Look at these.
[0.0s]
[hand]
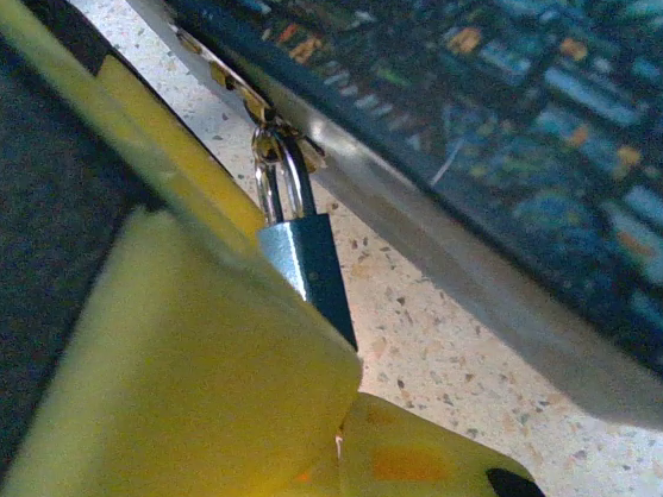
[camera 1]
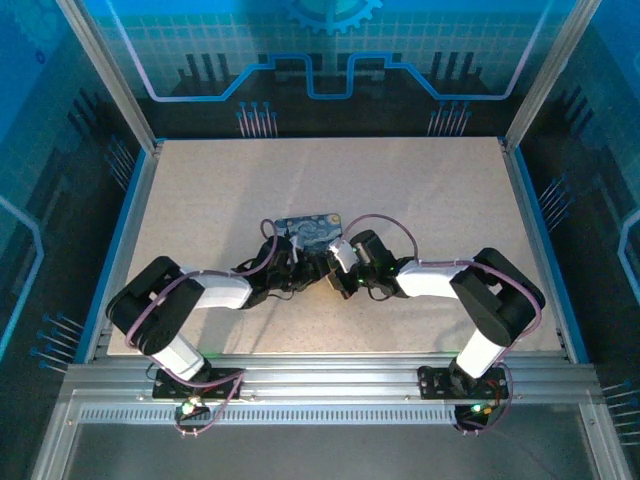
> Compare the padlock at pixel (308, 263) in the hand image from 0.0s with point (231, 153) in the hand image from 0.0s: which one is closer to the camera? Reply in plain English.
The padlock at pixel (308, 263) in the hand image from 0.0s is nearer the lens.
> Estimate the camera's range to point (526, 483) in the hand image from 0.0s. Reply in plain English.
6.0 cm from the camera.
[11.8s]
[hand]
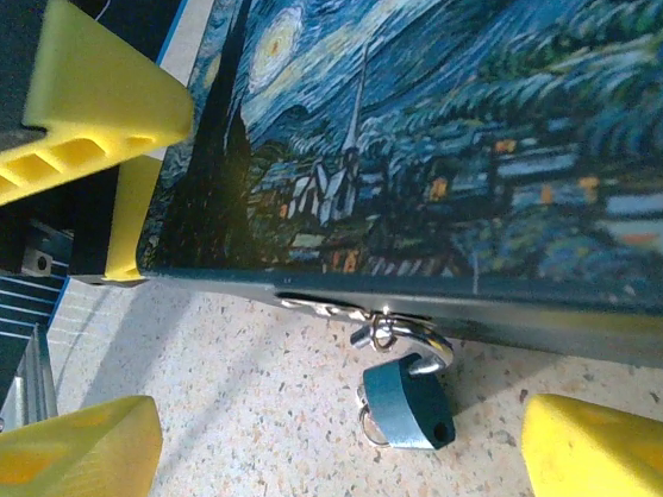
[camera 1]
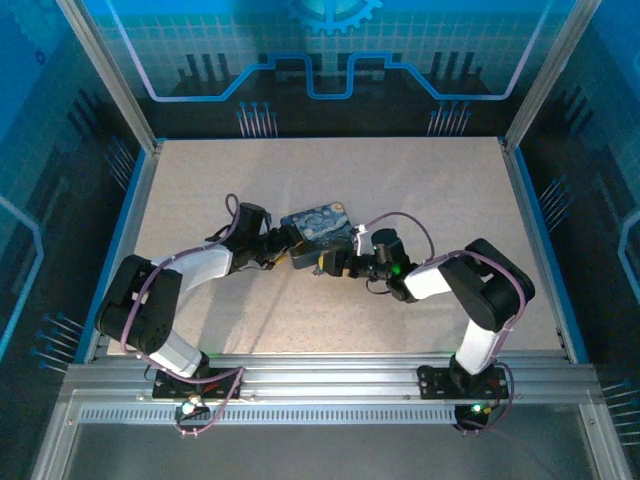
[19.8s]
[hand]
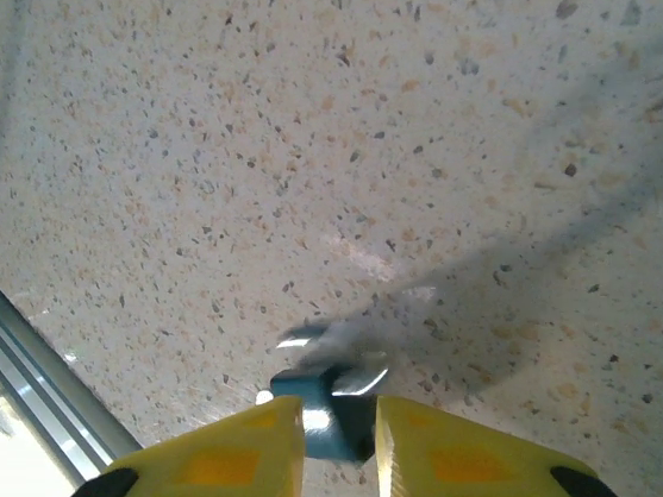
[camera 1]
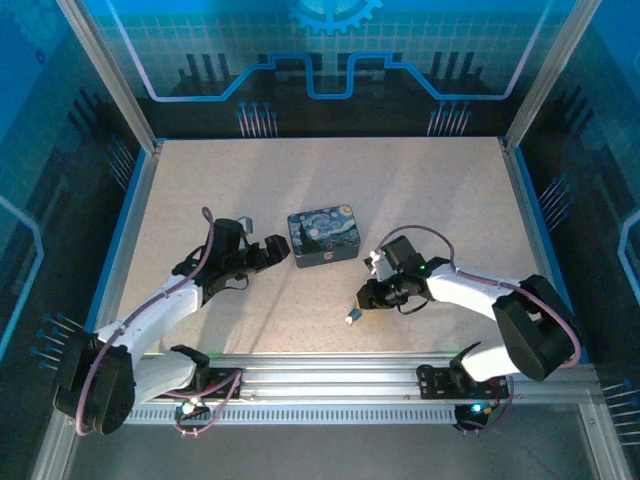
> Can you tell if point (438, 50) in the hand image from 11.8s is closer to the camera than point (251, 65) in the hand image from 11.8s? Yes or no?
Yes.
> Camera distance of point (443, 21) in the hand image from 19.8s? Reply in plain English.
The depth is 9.1 cm.
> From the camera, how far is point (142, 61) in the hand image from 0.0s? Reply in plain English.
I'd estimate 17.1 cm.
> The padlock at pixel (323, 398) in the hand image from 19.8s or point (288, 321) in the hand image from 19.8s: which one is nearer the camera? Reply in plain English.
Should be the padlock at pixel (323, 398) in the hand image from 19.8s.
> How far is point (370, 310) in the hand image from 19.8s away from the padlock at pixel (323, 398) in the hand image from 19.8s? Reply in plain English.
Close to 2.4 cm.
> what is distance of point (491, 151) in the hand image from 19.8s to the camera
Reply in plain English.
Estimated at 9.1 cm.
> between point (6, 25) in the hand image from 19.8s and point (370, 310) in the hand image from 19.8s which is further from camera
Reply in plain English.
Point (6, 25) in the hand image from 19.8s.
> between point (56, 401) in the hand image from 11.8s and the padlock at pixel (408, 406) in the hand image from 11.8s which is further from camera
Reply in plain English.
Point (56, 401) in the hand image from 11.8s is further.
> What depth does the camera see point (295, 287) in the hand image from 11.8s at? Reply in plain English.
8.0 cm.
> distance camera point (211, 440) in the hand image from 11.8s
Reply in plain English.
That's 22.3 cm.
